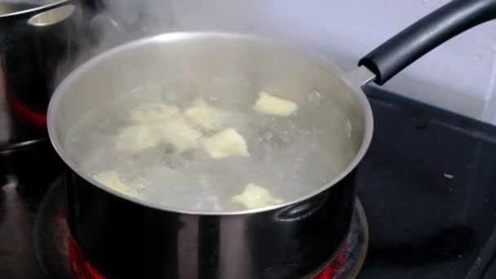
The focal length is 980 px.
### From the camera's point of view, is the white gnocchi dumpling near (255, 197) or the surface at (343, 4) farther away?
surface at (343, 4)

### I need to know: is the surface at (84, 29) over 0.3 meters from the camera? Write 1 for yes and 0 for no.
1

